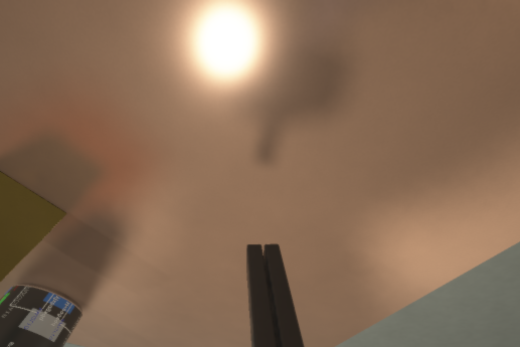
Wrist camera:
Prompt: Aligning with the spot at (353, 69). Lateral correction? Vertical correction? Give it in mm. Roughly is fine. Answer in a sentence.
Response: To line the gripper up with the spot at (353, 69), it should move 29 mm right and 62 mm up.

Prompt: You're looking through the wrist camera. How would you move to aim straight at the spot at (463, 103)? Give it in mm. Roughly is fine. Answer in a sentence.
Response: Lining the jaws up with the spot at (463, 103) requires a translation of 67 mm right and 52 mm up.

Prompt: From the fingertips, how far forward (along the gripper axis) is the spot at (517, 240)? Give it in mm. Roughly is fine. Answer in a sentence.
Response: Along where the gripper points, the separation between its tips and the spot at (517, 240) is 21 mm.

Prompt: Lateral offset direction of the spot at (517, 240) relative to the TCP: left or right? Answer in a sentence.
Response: Compared with the jaws, the spot at (517, 240) is off to the right.

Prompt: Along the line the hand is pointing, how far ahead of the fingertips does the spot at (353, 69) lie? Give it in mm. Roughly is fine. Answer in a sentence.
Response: The gripper's remaining advance to be level with the spot at (353, 69) is 23 mm.

